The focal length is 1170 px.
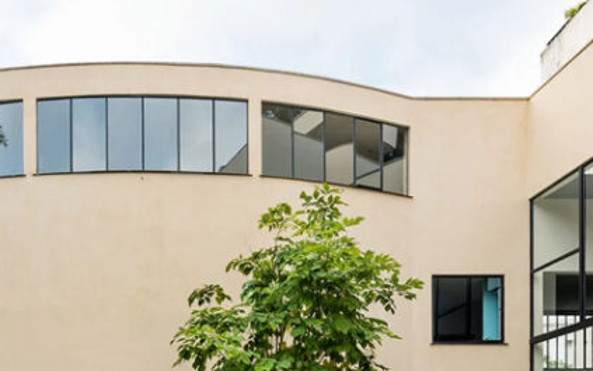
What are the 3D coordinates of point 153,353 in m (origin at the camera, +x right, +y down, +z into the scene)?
(-2.38, 2.81, 19.46)

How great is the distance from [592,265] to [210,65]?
23.7 ft

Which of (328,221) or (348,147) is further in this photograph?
(348,147)

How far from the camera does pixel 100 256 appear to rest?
1960 centimetres

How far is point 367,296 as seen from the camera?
516 inches

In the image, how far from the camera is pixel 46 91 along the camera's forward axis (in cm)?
2004

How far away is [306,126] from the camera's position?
20.7 meters

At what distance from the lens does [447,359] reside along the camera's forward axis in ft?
67.0

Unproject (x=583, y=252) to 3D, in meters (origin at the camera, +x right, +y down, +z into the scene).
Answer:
(4.56, 1.06, 18.30)

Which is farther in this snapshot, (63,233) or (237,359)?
(63,233)

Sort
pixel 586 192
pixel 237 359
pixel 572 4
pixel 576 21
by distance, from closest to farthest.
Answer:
pixel 237 359, pixel 586 192, pixel 576 21, pixel 572 4

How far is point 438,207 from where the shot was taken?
20997 mm

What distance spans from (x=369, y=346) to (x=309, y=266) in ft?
4.00

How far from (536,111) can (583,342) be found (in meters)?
4.72

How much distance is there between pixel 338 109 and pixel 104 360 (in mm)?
5954

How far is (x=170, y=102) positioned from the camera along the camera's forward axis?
2009cm

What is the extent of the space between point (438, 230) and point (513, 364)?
2761 mm

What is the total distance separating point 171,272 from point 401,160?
4.74m

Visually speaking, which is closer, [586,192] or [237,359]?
[237,359]

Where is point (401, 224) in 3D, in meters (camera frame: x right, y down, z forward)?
(1.88, 0.70, 20.79)

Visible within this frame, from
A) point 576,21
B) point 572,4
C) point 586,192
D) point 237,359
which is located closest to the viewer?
point 237,359

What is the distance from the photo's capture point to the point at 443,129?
21254 millimetres

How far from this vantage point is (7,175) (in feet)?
65.8
